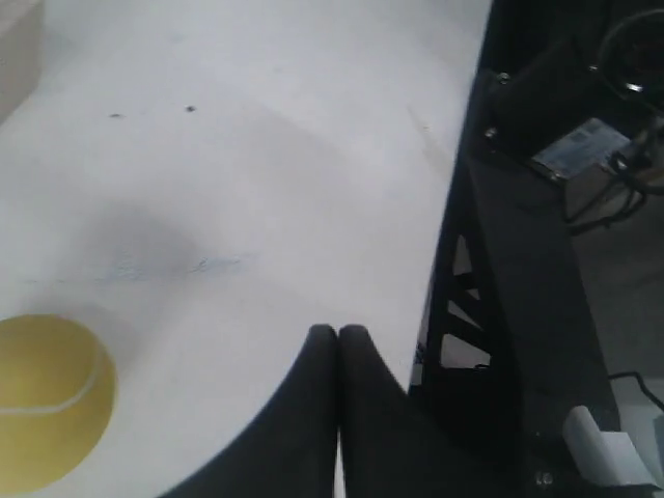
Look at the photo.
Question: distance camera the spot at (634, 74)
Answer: ~32.6 cm

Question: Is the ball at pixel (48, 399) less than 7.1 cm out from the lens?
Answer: No

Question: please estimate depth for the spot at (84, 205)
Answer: ~24.7 cm

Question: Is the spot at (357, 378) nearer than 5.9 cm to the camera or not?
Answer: No

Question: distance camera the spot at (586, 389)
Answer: ~46.3 cm

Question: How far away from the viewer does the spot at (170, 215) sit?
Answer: ~26.5 cm

